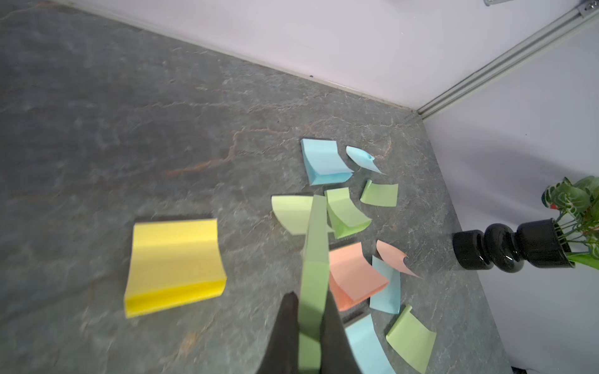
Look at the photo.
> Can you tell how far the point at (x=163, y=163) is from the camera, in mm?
244 mm
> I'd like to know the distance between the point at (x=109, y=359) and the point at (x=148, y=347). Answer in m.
0.026 m
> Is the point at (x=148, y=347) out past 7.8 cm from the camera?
yes
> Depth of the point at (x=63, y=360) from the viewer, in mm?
168 mm
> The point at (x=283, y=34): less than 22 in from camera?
yes
